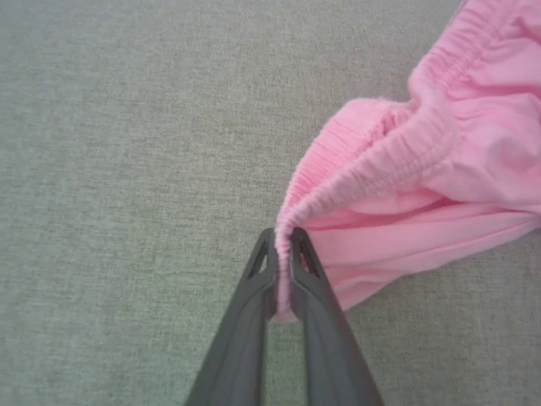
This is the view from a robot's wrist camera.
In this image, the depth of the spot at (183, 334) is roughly 11 cm.
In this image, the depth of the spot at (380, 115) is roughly 11 cm.
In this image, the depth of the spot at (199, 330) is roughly 11 cm.
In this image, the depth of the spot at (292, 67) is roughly 17 cm.
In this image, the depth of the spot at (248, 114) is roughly 16 cm.
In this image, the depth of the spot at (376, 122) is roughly 11 cm.
